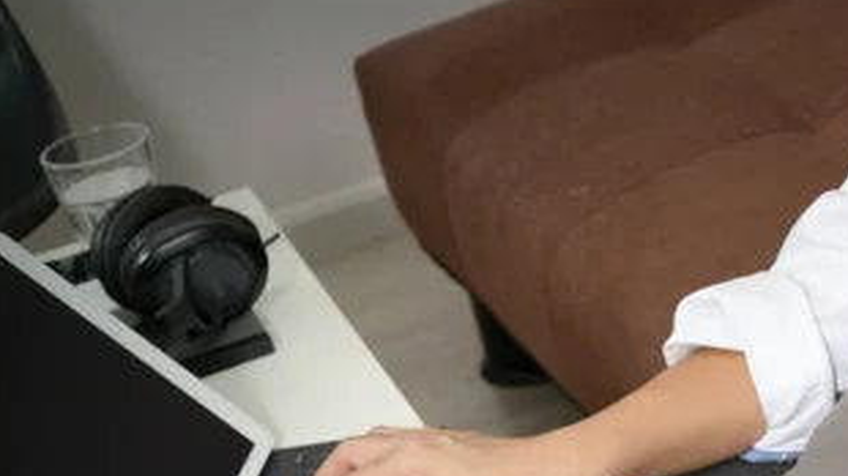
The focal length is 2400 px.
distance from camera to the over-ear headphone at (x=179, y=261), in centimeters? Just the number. 156.0
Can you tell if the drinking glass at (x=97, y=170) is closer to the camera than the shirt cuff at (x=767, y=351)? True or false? False
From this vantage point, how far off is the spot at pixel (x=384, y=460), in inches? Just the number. 53.3
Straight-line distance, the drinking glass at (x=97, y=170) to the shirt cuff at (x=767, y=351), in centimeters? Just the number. 60.9
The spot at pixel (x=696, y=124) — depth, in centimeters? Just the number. 194.8
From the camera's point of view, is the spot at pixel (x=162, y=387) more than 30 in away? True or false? True
